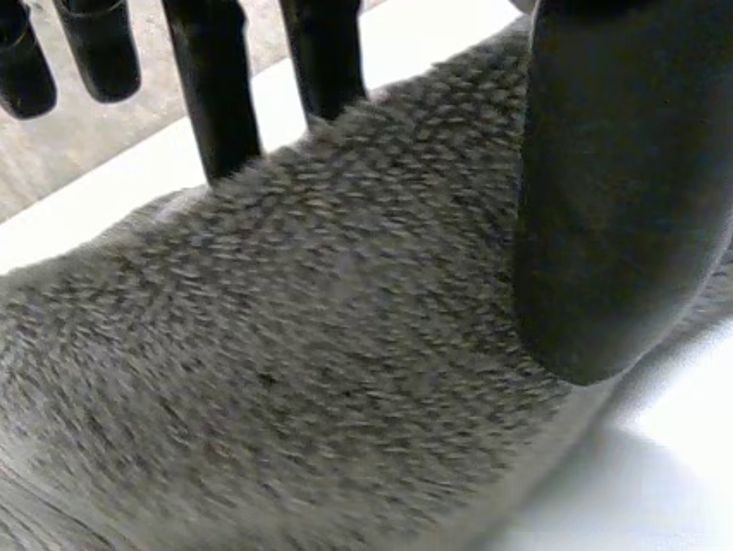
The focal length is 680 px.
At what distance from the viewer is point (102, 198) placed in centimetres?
55.5

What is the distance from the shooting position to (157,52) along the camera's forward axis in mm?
675

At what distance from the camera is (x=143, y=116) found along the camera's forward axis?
0.675 metres

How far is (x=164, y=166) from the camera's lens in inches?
22.79

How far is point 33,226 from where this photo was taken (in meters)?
0.556

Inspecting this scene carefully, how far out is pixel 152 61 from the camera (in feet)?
2.207

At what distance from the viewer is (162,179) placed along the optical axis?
548 millimetres
